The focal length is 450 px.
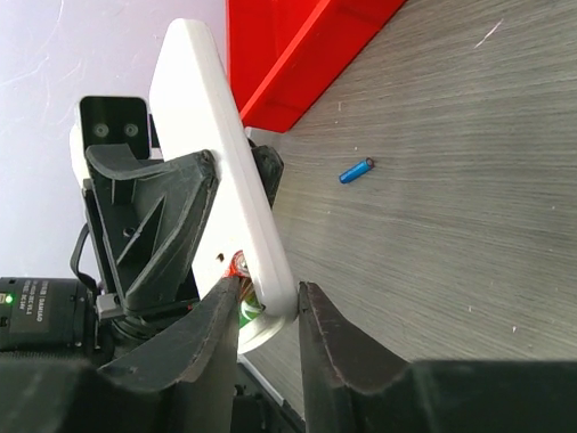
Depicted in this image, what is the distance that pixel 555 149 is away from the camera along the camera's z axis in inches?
10.84

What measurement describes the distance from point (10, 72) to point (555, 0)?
626 mm

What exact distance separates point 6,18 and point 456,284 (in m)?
0.640

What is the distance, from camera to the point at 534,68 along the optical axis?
0.299m

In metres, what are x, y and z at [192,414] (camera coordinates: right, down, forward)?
(-0.015, 0.030, 0.065)

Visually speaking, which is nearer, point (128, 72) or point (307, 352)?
point (307, 352)

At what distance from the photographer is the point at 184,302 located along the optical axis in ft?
0.671

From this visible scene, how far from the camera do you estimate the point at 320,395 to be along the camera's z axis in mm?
79

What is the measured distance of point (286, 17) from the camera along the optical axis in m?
0.653

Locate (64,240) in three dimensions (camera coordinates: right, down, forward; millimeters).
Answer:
(-335, 37, 654)

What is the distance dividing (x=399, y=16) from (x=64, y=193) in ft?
1.667

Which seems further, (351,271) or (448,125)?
(351,271)

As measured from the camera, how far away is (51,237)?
0.646 meters

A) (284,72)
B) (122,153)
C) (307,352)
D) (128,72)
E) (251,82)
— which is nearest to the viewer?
(307,352)

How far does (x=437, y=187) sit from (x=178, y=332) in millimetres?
298

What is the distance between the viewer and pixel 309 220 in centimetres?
51.2

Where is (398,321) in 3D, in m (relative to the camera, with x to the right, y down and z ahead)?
(0.090, 0.086, 0.363)

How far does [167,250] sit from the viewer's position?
16.9 centimetres

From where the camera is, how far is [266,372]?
53.8 centimetres

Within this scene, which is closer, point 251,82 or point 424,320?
point 424,320

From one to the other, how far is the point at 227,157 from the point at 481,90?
251mm

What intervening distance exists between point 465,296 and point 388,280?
80 mm

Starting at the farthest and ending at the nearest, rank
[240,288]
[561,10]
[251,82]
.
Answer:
[251,82] > [561,10] > [240,288]
